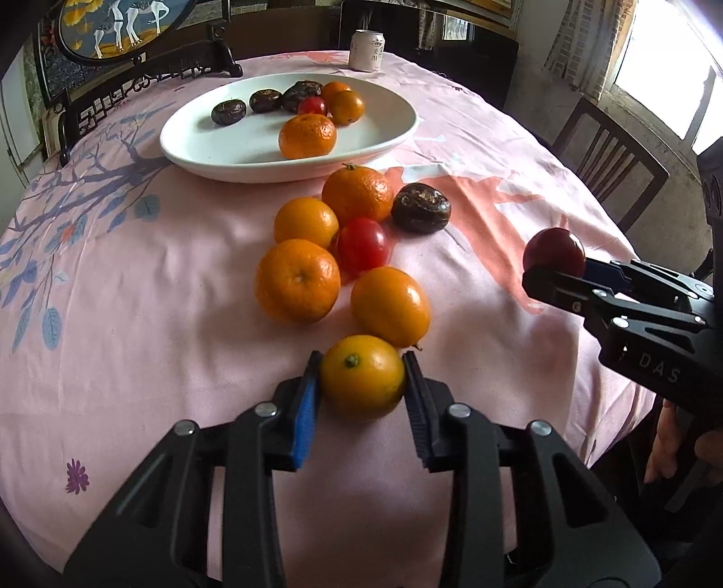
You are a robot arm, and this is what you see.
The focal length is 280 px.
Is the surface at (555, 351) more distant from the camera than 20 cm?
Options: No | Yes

No

